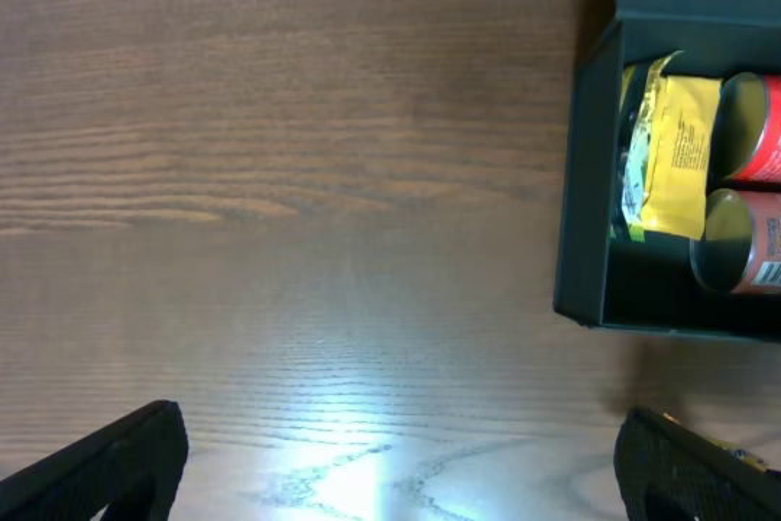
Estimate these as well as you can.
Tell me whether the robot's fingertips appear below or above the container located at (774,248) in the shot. below
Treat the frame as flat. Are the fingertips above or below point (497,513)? above
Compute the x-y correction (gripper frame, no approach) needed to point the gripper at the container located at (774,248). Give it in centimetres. 22.3 right and 4.2 down
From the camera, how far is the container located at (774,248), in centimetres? 27.4
